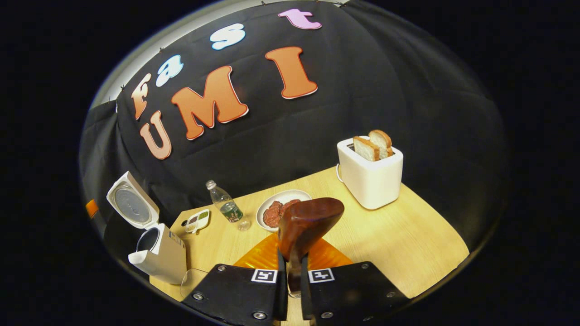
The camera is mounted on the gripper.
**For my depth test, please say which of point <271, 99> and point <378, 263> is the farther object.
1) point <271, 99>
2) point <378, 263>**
1

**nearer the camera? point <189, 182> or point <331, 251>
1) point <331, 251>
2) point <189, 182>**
1

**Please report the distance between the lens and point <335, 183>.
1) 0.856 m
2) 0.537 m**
2

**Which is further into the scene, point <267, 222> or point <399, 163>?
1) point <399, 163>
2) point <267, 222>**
2

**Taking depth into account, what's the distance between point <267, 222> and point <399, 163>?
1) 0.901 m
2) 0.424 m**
2

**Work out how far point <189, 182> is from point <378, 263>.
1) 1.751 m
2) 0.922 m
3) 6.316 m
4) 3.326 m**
2

